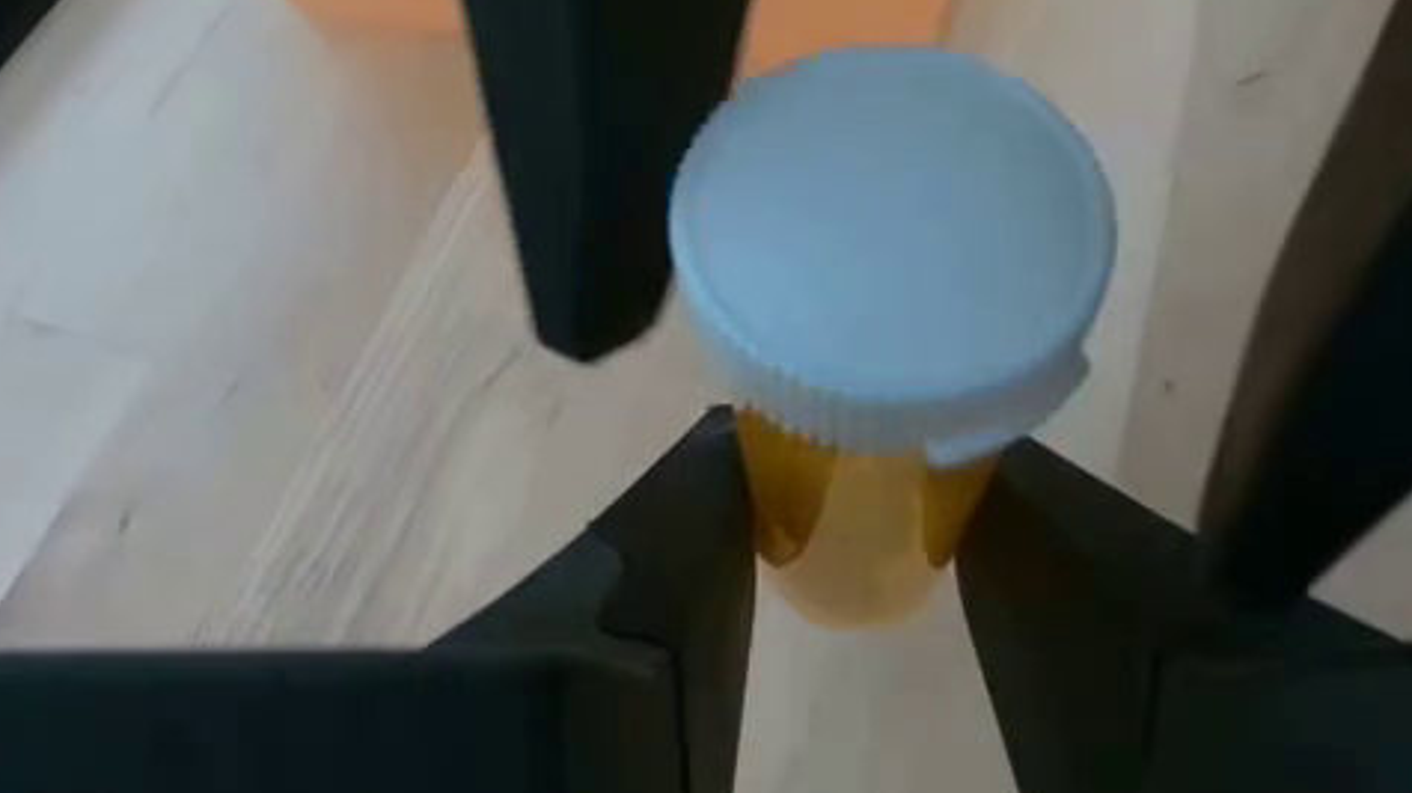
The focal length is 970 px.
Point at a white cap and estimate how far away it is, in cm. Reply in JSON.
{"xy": [890, 209], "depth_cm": 5.6}
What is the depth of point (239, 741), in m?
0.036
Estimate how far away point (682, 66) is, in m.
0.063
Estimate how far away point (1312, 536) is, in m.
0.048
